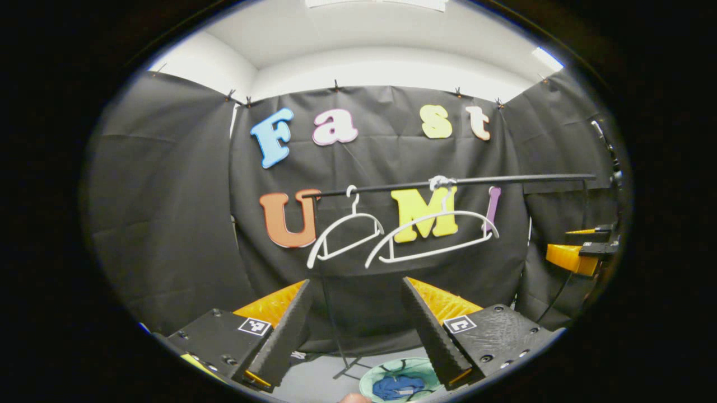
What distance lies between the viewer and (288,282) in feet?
2.571

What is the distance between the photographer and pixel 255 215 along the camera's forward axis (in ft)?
2.502

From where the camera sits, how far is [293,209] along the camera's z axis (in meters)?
0.784

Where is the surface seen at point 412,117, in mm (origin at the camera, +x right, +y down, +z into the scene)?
(289, -529, 818)

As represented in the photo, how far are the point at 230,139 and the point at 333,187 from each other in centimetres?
68.8

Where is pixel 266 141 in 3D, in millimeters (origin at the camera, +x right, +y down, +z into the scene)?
(-472, -369, 780)

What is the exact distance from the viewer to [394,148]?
81.3 centimetres

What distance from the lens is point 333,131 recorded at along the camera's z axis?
80.0cm

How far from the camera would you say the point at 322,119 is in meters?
0.804

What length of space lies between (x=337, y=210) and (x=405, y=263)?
0.441 m

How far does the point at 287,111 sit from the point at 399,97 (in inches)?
24.77

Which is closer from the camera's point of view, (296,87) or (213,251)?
(213,251)

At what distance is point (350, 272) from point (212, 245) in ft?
2.160

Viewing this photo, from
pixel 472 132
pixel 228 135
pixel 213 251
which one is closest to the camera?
pixel 213 251

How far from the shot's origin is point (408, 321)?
821mm

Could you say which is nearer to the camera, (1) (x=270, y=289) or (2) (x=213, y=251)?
(2) (x=213, y=251)

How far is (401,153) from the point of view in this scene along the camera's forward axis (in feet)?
2.674
